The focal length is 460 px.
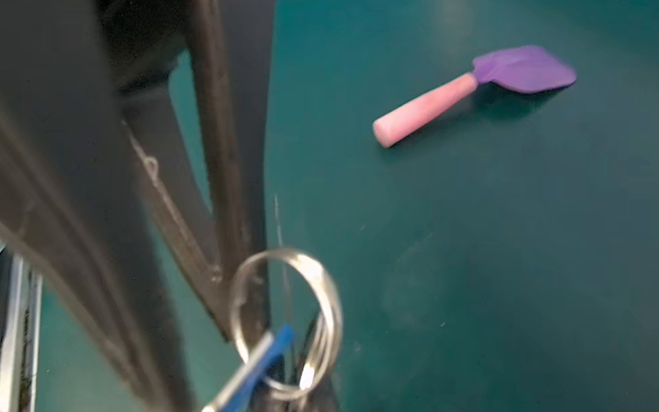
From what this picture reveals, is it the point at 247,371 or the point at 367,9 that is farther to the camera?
the point at 367,9

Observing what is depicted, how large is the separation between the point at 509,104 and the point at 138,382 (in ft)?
1.397

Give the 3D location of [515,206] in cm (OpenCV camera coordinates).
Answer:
(14.1, -0.4, 37.4)

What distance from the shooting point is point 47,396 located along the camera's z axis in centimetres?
33.3

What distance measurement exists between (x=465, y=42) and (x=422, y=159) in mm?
177

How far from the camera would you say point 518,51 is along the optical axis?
0.458m

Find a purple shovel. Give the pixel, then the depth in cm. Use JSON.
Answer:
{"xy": [522, 70], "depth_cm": 43.9}

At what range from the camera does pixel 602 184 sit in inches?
14.74

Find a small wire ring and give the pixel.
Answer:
(328, 320)

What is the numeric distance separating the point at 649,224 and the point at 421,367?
189 millimetres

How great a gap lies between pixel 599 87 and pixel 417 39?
187mm

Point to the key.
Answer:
(243,381)

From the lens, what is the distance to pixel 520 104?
43.8cm

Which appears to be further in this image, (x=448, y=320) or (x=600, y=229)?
(x=600, y=229)

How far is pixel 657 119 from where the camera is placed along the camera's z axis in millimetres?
406

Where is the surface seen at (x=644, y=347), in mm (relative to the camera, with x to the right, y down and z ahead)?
(182, 72, 306)

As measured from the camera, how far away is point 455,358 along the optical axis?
31.5cm

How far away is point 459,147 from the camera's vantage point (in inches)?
16.37

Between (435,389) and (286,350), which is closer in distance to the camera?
(286,350)

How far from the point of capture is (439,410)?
11.76 inches
